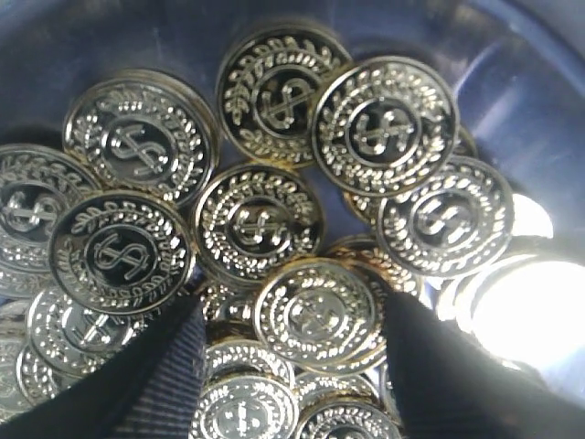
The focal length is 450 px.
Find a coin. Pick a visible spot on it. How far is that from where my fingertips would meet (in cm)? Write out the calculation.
Where the fingertips would meet: pixel (296, 328), depth: about 12.0 cm
Coin: pixel (121, 255), depth: about 11.6 cm
Ahead = object depth - fingertip depth = 11.6 - 12.0 = -0.4 cm
Right of the fingertips: about -4.5 cm
Down from the fingertips: about -2.0 cm
Straight-line distance = sqrt(ahead^2 + right^2 + down^2) = sqrt((-0.4)^2 + (-4.5)^2 + (-2.0)^2) = 4.9 cm
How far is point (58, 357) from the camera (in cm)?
12.6
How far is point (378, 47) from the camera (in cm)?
10.1
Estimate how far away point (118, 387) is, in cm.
7.5
